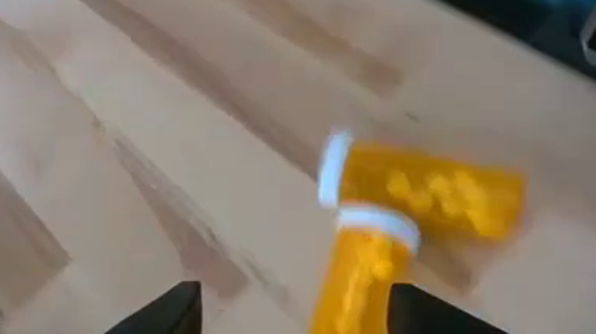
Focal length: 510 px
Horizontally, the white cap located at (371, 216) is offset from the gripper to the right.
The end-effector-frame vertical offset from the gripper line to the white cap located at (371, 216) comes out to 0.3 centimeters up.
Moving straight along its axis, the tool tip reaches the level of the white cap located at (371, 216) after 5.2 centimeters.
